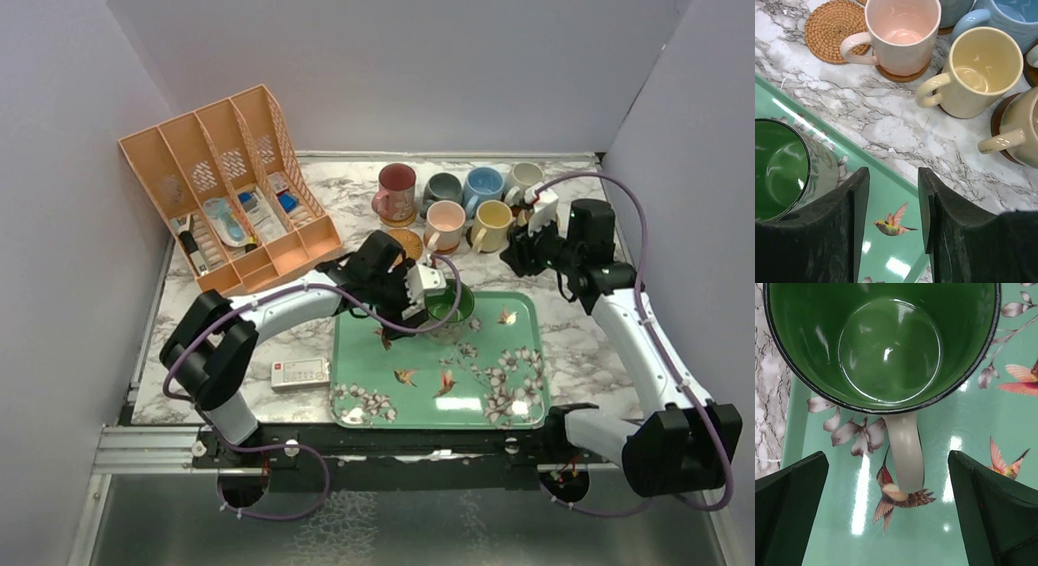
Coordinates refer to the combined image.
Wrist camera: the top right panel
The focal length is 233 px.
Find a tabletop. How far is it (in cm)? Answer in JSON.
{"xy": [891, 123], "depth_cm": 34.2}
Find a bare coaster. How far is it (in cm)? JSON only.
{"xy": [832, 30], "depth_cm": 35.8}
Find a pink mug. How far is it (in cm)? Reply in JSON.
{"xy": [902, 30], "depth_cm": 32.3}
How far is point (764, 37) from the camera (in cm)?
35.9
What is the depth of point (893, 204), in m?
0.321
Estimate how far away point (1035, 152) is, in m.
0.254
